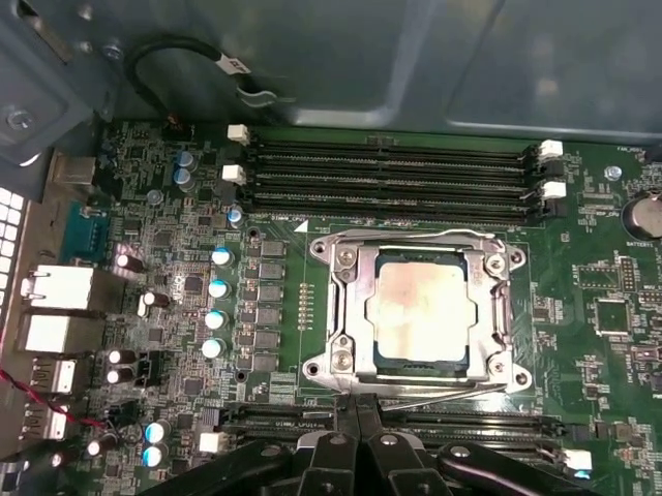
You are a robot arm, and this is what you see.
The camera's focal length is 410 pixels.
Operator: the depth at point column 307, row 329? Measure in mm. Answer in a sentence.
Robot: From where the picture was taken, point column 307, row 329 is about 187mm away.
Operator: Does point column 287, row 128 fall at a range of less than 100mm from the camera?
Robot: No
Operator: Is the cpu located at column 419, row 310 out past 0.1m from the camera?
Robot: Yes
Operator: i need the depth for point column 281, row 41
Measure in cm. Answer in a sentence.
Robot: In this image, the depth of point column 281, row 41 is roughly 15.6cm.
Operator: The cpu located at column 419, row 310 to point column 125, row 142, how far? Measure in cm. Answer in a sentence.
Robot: A string stretched from the cpu located at column 419, row 310 to point column 125, row 142 would measure 16.6cm.
